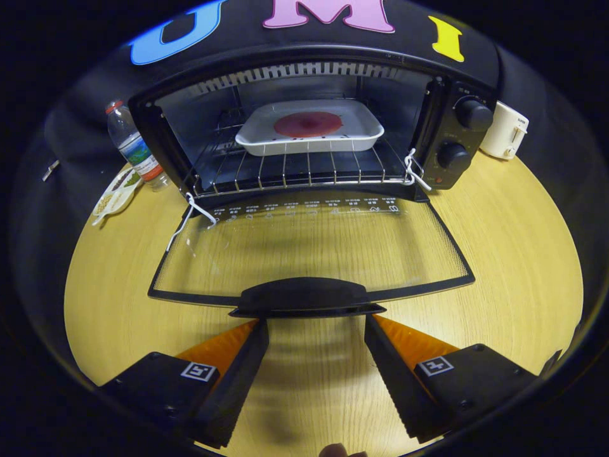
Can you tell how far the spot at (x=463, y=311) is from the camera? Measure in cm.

About 14.6 cm from the camera.

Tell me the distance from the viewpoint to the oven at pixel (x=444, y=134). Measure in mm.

I'd say 152 mm.

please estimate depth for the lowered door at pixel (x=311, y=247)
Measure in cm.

About 20.8 cm from the camera.

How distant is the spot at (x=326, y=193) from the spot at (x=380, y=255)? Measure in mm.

They're about 109 mm apart.

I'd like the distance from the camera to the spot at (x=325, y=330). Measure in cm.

15.8 cm, roughly.

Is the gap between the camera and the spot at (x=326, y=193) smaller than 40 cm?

Yes.

